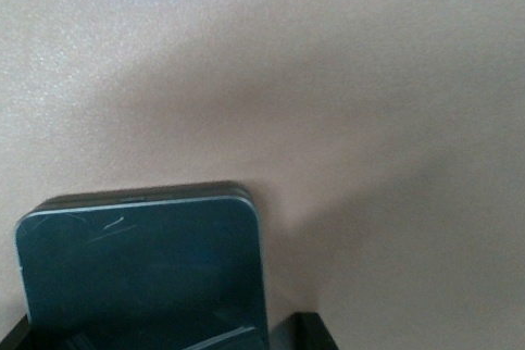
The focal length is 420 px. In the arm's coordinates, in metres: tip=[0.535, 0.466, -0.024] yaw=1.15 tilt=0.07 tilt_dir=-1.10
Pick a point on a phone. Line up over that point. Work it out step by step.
Phone: pixel (142, 279)
Spot straight below the gripper: (177, 323)
Error right in the image ≈ -0.005 m
Error up in the image ≈ 0.034 m
Image right, in the arm's axes = (cos(yaw), sin(yaw)) = (cos(1.15), sin(1.15)) = (0.408, 0.913)
Image up, in the arm's axes = (-sin(yaw), cos(yaw)) = (-0.913, 0.408)
Move = error right × image right + error up × image up = -0.005 × (0.408, 0.913) + 0.034 × (-0.913, 0.408) = (-0.033, 0.009) m
New position = tip + move = (0.535, 0.466) + (-0.033, 0.009) = (0.502, 0.475) m
Distance to move = √((-0.033)² + 0.009²) = 0.034 m
Lined up already (within 0.02 m)? 0.034 ≥ 0.02, so no
